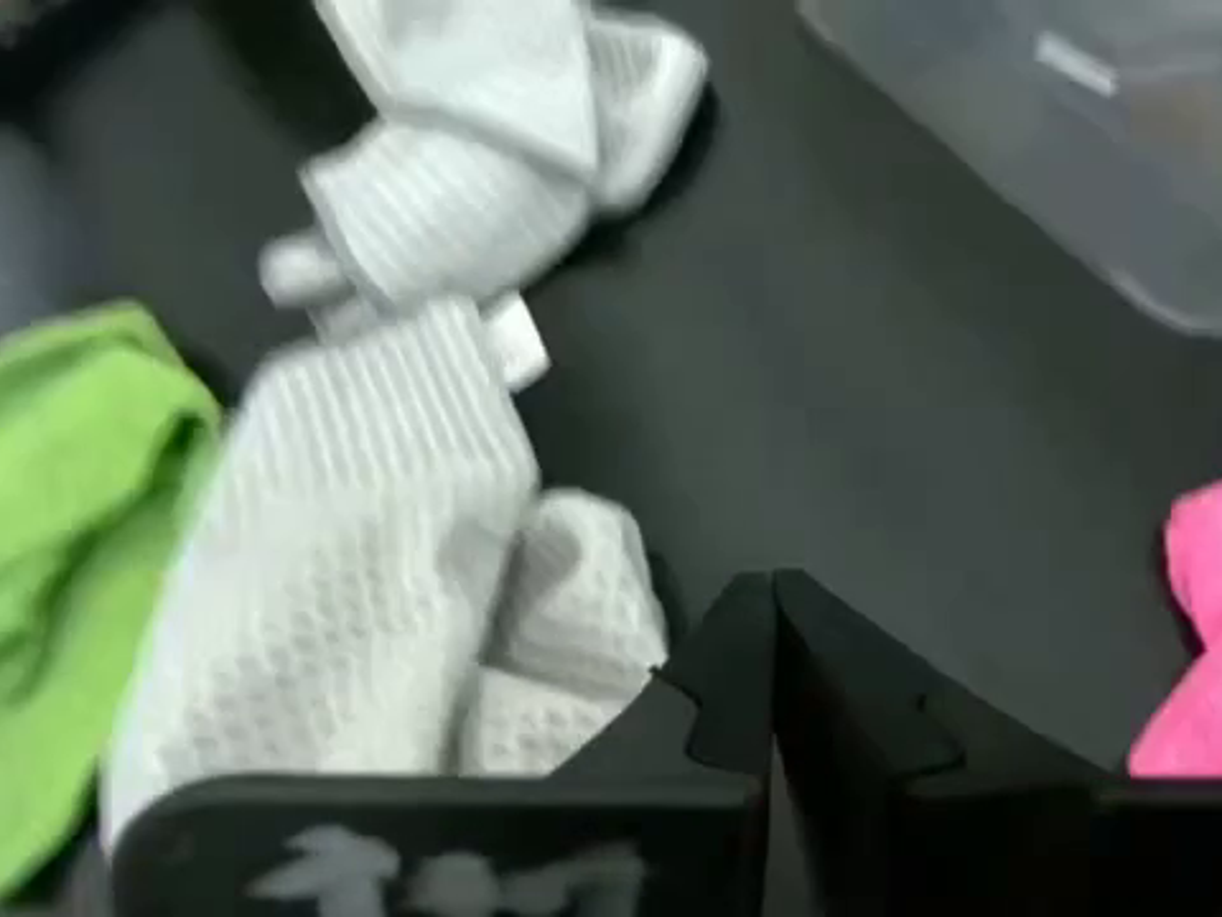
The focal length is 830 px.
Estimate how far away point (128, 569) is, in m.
0.302
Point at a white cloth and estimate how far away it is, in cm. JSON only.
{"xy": [533, 92], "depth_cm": 30.3}
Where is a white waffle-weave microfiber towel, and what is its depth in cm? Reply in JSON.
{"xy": [408, 627], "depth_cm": 21.6}
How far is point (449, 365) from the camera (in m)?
0.286
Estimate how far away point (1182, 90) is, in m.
0.274
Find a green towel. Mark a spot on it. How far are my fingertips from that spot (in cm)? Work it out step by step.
Where the fingertips would meet: at (763, 604), depth ≈ 10.9 cm
Green towel: at (39, 434), depth ≈ 31.0 cm
Ahead = object depth − fingertip depth = 31.0 − 10.9 = 20.1 cm
Right of the fingertips ≈ -25.5 cm
Down from the fingertips ≈ -3.0 cm
Distance = √(ahead² + right² + down²) = √(20.1² + (-25.5)² + (-3.0)²) = 32.6 cm
